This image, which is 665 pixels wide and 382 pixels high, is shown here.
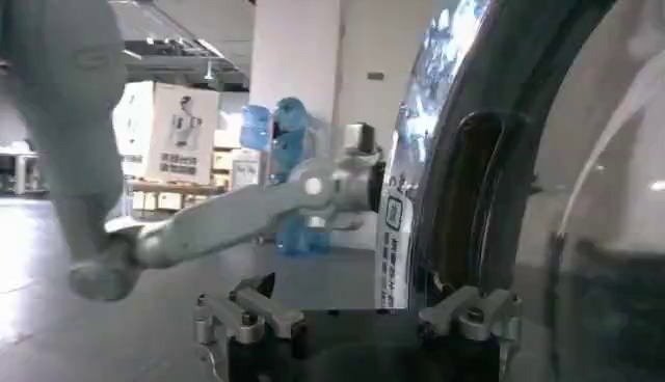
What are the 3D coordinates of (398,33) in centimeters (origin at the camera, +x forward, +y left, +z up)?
(325.7, -58.9, 156.0)

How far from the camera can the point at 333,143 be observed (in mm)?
3353

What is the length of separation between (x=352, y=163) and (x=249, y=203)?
152 millimetres

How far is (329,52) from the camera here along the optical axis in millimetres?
3250

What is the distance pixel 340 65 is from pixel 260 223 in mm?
3105

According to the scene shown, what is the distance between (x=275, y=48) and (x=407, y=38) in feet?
4.12

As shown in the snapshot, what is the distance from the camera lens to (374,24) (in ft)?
10.65

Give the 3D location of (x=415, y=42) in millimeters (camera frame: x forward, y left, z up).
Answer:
(3267, -749, 1485)

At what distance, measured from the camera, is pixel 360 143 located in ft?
1.57

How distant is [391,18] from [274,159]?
5.746 feet

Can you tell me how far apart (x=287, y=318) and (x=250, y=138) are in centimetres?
289.1

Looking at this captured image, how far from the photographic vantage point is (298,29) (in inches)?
126.91

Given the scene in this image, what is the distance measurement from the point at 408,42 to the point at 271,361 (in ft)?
11.71

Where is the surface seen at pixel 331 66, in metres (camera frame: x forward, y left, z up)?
(3.267, 0.043, 1.244)

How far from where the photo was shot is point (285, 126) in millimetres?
2893

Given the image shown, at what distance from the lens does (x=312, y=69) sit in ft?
10.72

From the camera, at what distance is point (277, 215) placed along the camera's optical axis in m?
0.48

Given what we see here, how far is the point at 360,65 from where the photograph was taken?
3.29 metres
